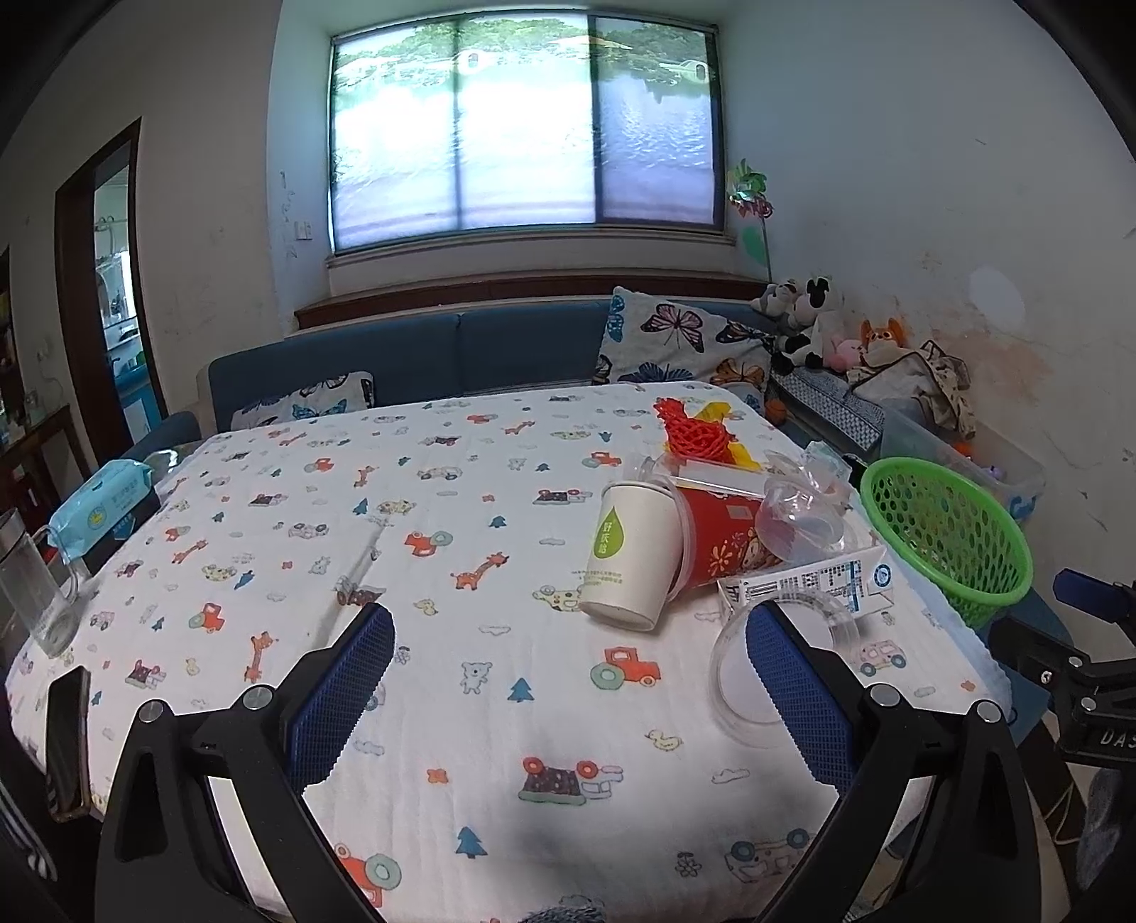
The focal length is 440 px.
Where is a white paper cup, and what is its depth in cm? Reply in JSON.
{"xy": [637, 546], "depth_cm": 27.1}
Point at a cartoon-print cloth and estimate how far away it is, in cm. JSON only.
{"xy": [503, 780], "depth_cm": 19.8}
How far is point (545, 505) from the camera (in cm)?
43.1
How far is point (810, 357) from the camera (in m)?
1.247
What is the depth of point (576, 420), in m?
0.614
